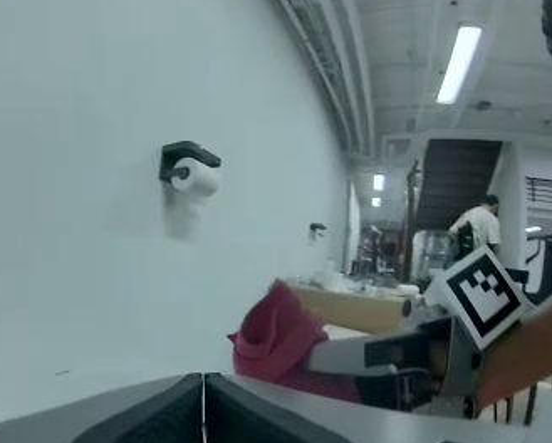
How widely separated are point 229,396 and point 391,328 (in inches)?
50.08

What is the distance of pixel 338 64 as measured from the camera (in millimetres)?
2320

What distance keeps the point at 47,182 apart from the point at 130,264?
0.275m

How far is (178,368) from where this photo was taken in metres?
0.695

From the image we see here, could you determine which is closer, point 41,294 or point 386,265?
point 41,294

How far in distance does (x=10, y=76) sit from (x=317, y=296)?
1415 mm

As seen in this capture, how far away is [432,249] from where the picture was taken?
408.5cm

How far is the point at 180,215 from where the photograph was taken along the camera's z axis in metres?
0.716

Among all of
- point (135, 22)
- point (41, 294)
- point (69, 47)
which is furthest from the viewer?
point (135, 22)

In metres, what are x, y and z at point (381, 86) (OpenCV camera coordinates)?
(1.283, -1.557, 2.886)

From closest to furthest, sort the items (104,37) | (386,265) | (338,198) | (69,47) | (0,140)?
1. (0,140)
2. (69,47)
3. (104,37)
4. (338,198)
5. (386,265)

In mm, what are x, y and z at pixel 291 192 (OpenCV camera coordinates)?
(101, -192, 1706)

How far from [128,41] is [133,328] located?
29.94 inches

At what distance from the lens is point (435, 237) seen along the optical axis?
4.107m

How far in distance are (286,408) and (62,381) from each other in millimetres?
582

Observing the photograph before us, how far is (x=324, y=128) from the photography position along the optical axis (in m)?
2.803

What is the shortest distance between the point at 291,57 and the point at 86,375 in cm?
216.7

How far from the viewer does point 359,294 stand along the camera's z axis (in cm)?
129.8

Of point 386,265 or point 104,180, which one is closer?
point 104,180

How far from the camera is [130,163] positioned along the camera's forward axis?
0.542 meters

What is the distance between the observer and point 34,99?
0.317m

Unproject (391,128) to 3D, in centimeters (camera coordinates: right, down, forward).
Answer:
(172.0, -134.9, 371.1)

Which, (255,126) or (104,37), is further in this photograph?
(255,126)
